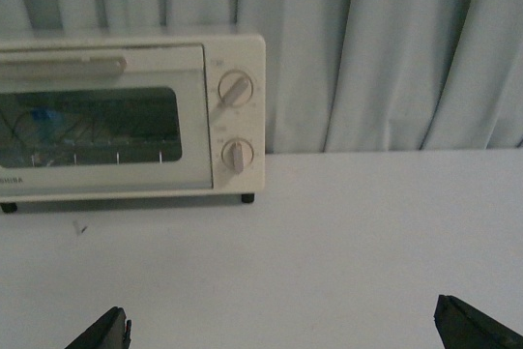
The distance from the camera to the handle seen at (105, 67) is 0.44 m.
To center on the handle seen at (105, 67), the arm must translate left.
